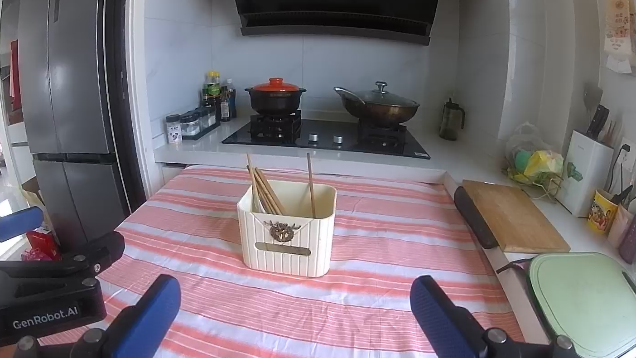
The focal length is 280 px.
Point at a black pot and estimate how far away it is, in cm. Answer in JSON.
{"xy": [265, 101], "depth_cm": 104.0}
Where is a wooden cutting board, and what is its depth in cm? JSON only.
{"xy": [519, 226], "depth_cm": 46.6}
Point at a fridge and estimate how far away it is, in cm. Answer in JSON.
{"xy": [76, 108], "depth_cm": 85.6}
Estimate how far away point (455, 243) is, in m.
0.553
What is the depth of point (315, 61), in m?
1.245
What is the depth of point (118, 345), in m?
0.066
